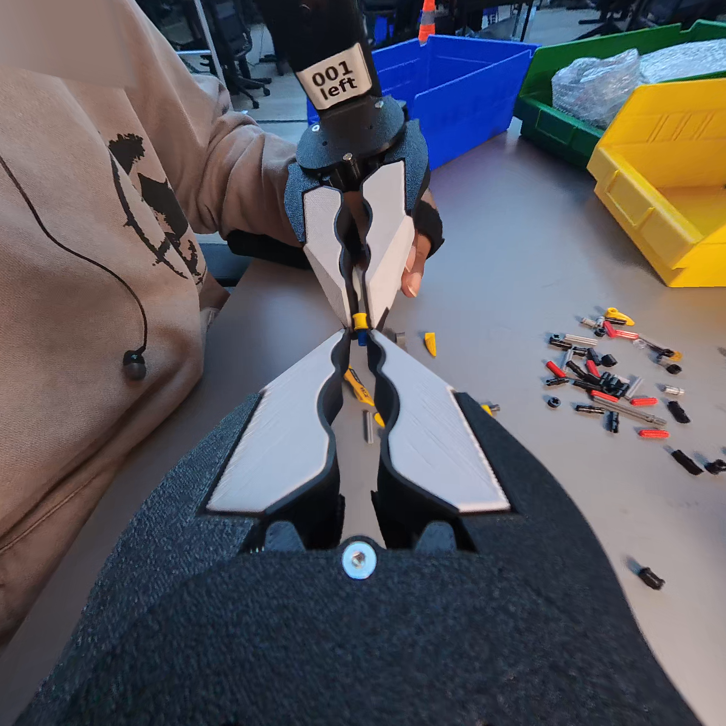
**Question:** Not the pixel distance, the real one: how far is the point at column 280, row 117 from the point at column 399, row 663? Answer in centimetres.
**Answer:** 362.3 centimetres

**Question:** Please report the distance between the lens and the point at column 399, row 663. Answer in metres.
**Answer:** 0.041 metres

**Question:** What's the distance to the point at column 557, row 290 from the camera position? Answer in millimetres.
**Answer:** 294 millimetres

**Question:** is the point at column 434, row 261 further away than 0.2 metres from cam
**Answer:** yep

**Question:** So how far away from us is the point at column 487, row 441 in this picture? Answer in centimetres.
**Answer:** 7.9 centimetres

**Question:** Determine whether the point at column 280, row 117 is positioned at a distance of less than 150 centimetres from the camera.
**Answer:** nope

